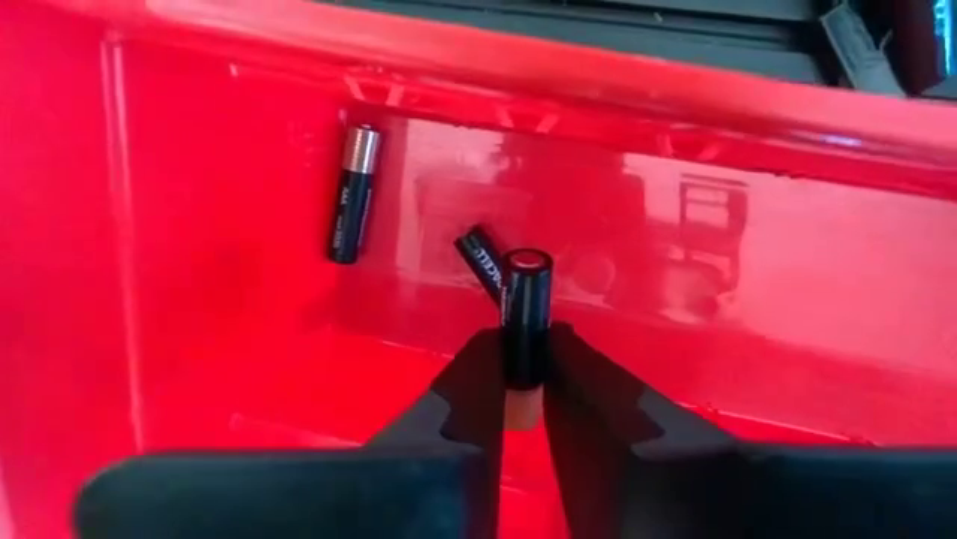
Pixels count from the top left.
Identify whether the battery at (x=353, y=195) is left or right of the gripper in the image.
left
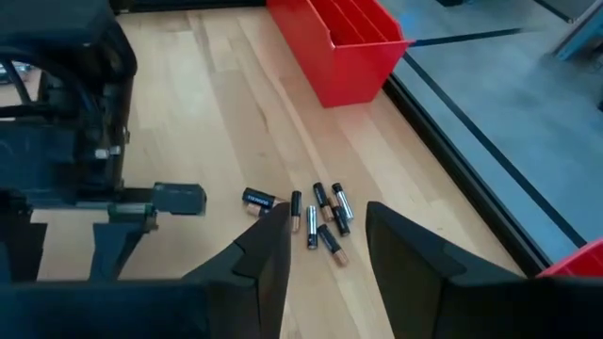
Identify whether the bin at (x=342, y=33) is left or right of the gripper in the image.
right
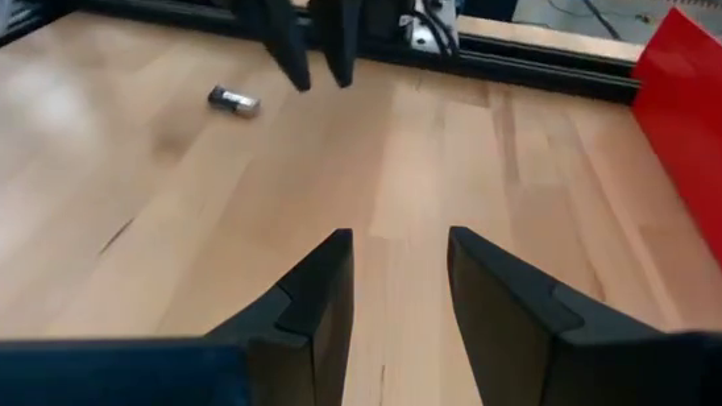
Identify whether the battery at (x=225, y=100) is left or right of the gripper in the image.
left
